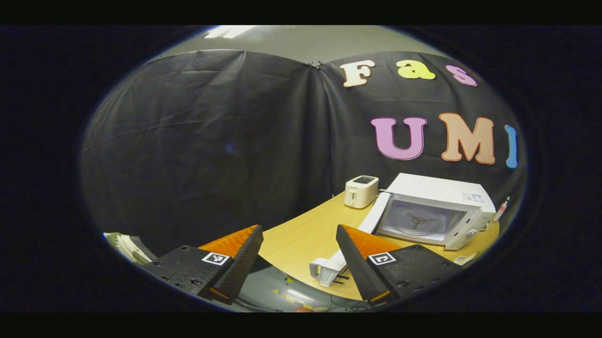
[request] Estimate how far from the lens the spot at (x=355, y=266) is. (in m) Roughly is fine. Number only.
[reply] 0.08
[request] For this image, determine the depth of the spot at (x=214, y=148). (in m) Roughly is fine. Number only.
[reply] 0.62
[request] Camera-wise, the spot at (x=249, y=215) or the spot at (x=301, y=140), which is closer?
[reply] spot at (x=249, y=215)
[request] does the camera sit more than 0.42 m from the spot at (x=271, y=80)
[reply] yes
[request] what's the real distance the spot at (x=248, y=108) to the spot at (x=214, y=148)
(in m) Roughly is fine. Number only.
[reply] 0.29
[request] Tell me how far into the scene the spot at (x=279, y=258) sits, measured from the camera. (in m) Roughly is fine. Number only.
[reply] 0.40
[request] Give an estimate of the distance between the spot at (x=279, y=258) and the spot at (x=355, y=266). (in m) Roughly is fine. Number only.
[reply] 0.42
[request] The spot at (x=248, y=108): less than 0.4 m from camera?
[reply] no
